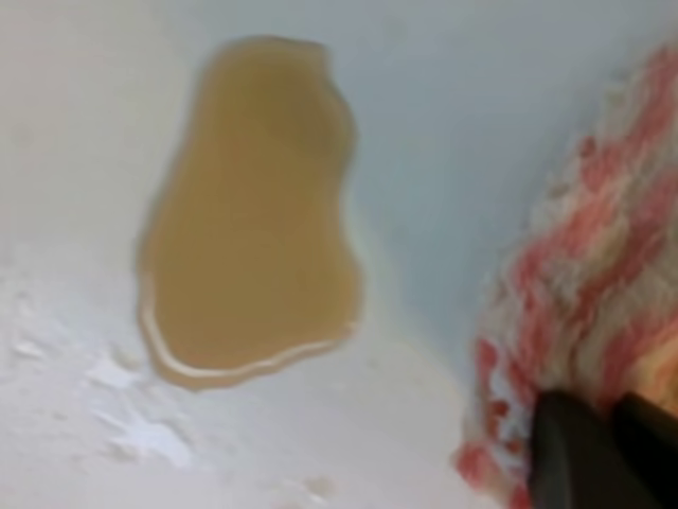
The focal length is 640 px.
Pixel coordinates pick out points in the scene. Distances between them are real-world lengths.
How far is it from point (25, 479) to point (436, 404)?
13.2 cm

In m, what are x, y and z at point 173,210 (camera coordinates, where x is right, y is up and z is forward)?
(-0.043, 0.017, 0.178)

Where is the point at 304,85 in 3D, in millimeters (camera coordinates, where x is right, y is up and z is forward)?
(-6, 48, 164)

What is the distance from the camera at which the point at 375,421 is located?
172 millimetres

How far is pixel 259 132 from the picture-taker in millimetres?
169

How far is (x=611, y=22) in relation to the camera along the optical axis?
0.473 ft

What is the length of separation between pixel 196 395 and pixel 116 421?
0.03 metres

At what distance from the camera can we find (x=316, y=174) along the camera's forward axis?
0.17 metres

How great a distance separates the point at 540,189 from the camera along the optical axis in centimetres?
15.2

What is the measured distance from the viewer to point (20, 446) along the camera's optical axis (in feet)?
0.66

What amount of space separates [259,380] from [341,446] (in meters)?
0.03

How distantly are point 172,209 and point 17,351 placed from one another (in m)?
0.07

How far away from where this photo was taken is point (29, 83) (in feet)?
0.61

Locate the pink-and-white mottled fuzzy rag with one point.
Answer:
(593,287)

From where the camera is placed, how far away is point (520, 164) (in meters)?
0.15
